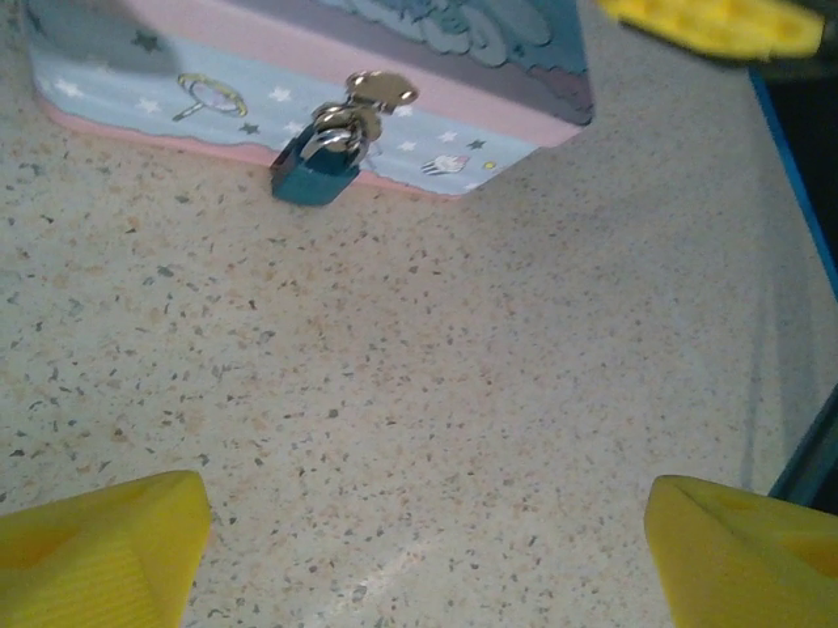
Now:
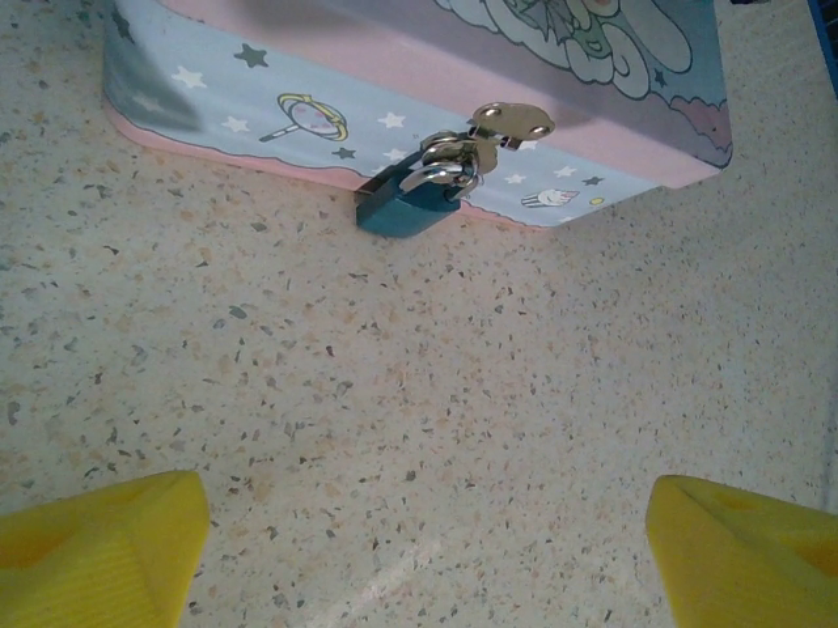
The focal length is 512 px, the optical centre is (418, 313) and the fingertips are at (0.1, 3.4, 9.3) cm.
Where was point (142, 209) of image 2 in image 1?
[73, 185]
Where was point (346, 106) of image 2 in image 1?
[238, 83]
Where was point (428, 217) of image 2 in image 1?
[333, 184]
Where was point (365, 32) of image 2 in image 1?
[234, 13]
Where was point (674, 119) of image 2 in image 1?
[533, 84]
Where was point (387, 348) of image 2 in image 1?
[306, 302]
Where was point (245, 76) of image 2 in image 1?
[144, 60]
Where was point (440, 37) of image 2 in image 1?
[299, 17]
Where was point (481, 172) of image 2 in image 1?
[370, 138]
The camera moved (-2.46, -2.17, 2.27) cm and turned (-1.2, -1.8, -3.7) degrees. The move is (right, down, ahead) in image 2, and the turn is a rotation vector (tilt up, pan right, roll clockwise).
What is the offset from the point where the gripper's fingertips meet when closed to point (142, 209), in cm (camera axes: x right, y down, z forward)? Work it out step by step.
In image 1: (73, 185)
Lens distortion: small
Corrected for the turn = (73, 185) rotated by (1.2, 1.8, 3.7) degrees = (103, 155)
Shift in y = 155 - 209 = -54 px
Pixels from centre = 155 - 313 = -158 px
Depth = (focal length * move down - pixels from centre * move ahead) / shift = (512 * (-2.17) - (-158) * 2.27) / (-54) = (-1111.04 - (-358.66)) / (-54) = -752.38 / (-54) = 13.9 cm
Right of the camera = (x - centre x) * depth / focal length = (142 - 418) * 13.9 / 512 = -7.5 cm
Down from the camera = (y - centre y) * depth / focal length = (209 - 313) * 13.9 / 512 = -2.8 cm
From the fingertips = (right, down, depth) - fingertips = (-7.5, -2.8, 13.9) - (0.1, 3.4, 9.3) = (-7.6, -6.2, 4.6) cm
Between the fingers? no
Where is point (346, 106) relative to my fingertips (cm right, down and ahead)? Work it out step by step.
In image 1: (238, 83)
Lens distortion: small
Corrected for the turn = (238, 83) rotated by (1.2, 1.8, 3.7) degrees = (270, 62)
Shift in x = 270 - 346 = -76 px
Pixels from centre = 270 - 418 = -148 px
Depth = (focal length * move right - pixels from centre * move ahead) / shift = (512 * (-2.46) - (-148) * 2.27) / (-76) = (-1259.52 - (-335.96)) / (-76) = -923.56 / (-76) = 12.2 cm
Right of the camera = (x - centre x) * depth / focal length = (346 - 418) * 12.2 / 512 = -1.7 cm
Down from the camera = (y - centre y) * depth / focal length = (106 - 313) * 12.2 / 512 = -4.9 cm
From the fingertips = (right, down, depth) - fingertips = (-1.7, -4.9, 12.2) - (0.1, 3.4, 9.3) = (-1.8, -8.3, 2.9) cm
Between the fingers? no
